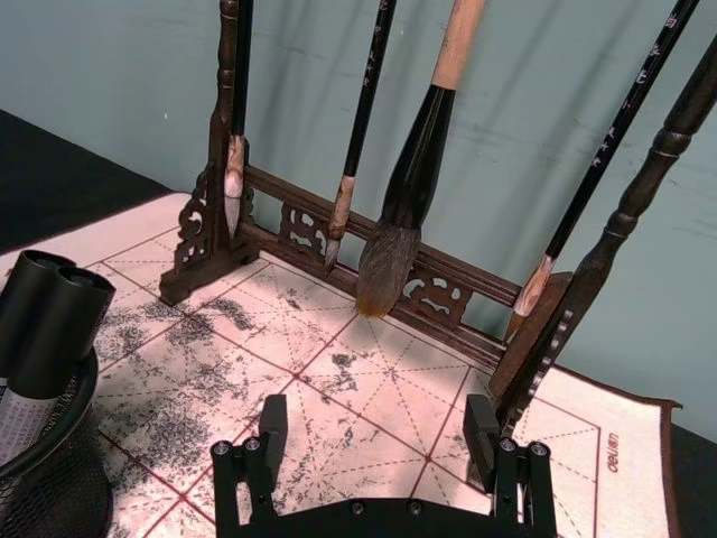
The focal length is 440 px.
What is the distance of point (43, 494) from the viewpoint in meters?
0.151

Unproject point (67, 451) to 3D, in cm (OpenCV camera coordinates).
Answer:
(-10.4, 6.5, 15.6)

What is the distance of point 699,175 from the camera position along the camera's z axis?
0.925 feet

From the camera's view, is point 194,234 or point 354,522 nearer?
point 354,522

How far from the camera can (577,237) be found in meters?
0.329

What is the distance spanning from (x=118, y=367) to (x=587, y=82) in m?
0.357

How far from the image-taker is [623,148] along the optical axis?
0.967ft

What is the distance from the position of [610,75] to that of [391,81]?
152 millimetres

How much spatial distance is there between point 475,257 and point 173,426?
10.14 inches

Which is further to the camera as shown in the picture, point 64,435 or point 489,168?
point 489,168

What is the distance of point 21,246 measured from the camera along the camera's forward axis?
35.1cm

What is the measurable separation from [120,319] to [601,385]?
369mm

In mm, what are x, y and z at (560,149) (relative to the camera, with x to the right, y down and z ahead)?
(143, -86, 312)

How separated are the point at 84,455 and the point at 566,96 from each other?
0.338 meters

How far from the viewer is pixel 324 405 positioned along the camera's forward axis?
0.934 feet

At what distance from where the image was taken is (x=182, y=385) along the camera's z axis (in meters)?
0.275

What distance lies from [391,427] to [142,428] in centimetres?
14.8

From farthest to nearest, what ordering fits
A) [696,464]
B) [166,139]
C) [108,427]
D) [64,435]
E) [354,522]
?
[166,139] > [696,464] > [108,427] > [64,435] > [354,522]

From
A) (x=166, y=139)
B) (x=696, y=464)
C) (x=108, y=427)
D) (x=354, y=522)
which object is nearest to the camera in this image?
(x=354, y=522)

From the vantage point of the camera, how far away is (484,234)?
360 millimetres

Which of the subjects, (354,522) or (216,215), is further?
(216,215)

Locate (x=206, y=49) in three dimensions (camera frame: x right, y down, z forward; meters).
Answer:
(-0.142, -0.204, 0.405)

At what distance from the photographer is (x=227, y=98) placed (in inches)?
11.24
